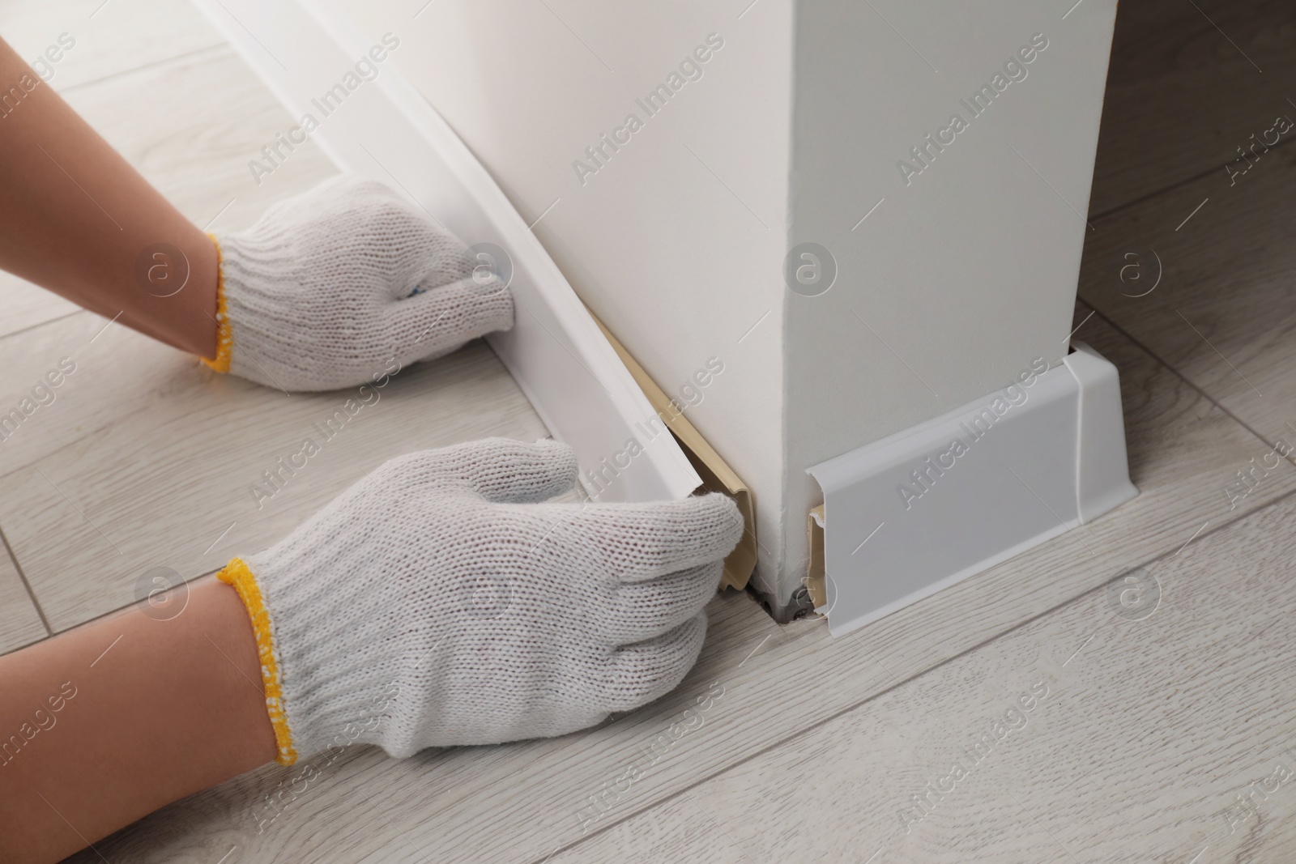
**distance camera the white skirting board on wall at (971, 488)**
It's roughly 26.9 in from the lens.

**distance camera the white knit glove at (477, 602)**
It's roughly 24.9 in from the lens.

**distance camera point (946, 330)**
It's roughly 25.5 in from the lens.

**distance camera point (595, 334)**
It's roughly 29.0 in from the lens.

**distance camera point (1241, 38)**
It's roughly 38.3 in from the lens.

